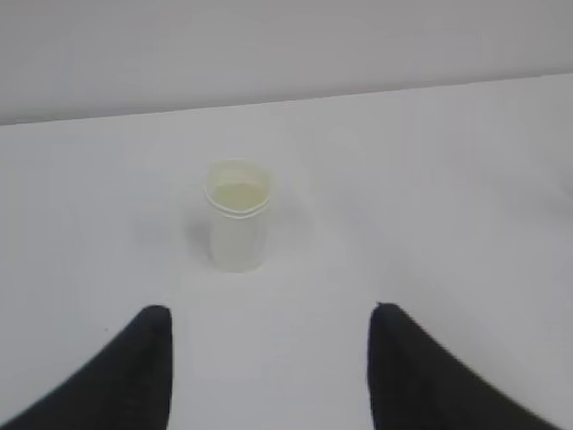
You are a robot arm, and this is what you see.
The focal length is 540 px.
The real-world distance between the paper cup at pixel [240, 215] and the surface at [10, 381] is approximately 22.1 centimeters.
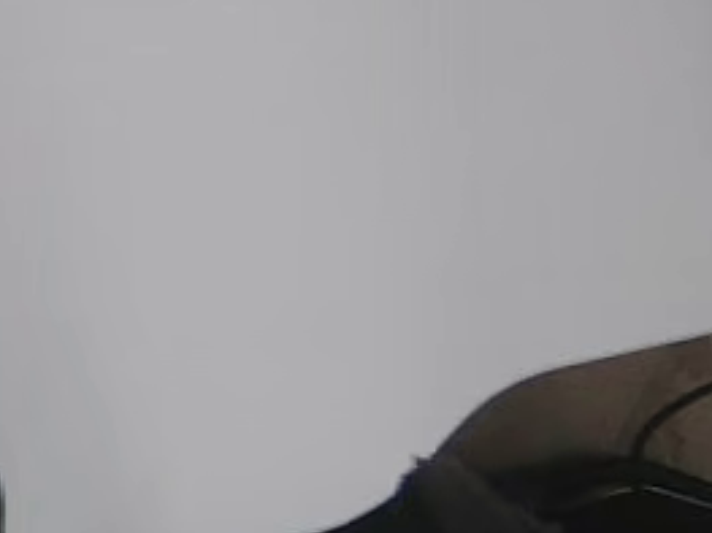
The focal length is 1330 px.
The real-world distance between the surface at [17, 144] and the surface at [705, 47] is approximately 17.8 centimeters.
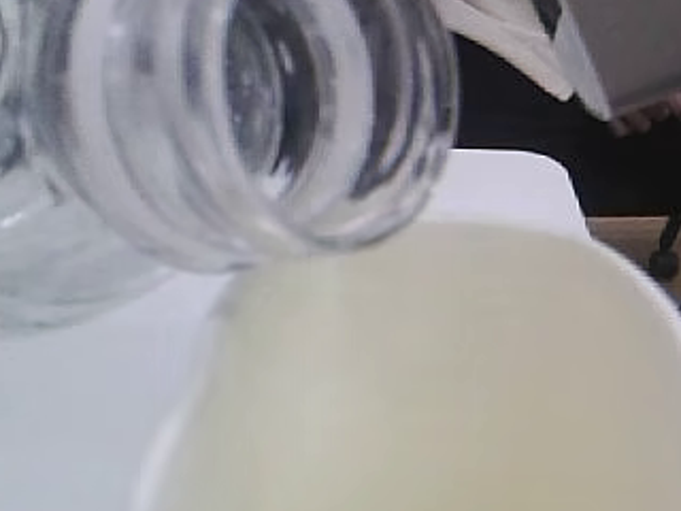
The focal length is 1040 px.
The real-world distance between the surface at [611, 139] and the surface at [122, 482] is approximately 93.7 centimeters.
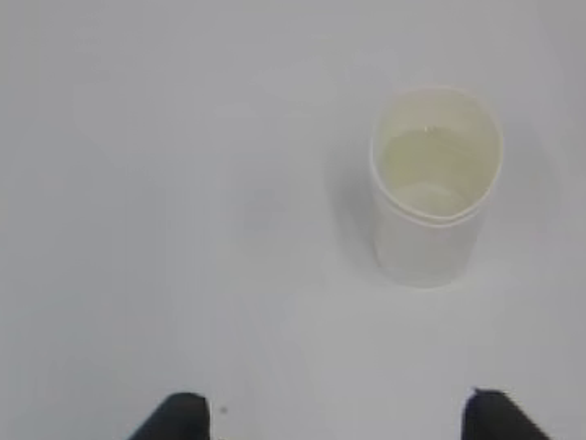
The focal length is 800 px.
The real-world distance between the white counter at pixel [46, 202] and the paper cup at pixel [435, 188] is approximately 23.0 centimeters.
